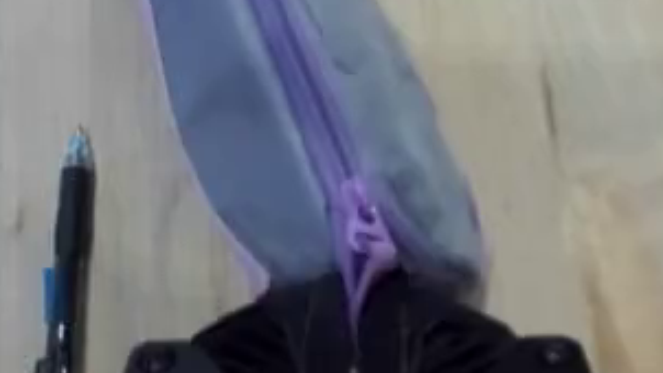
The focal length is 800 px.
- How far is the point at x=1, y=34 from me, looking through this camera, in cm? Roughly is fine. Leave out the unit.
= 35
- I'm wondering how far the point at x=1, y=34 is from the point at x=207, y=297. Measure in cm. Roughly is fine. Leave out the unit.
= 15
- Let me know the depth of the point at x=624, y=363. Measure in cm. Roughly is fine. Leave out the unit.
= 28
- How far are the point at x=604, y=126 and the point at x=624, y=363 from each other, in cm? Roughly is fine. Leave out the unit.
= 9
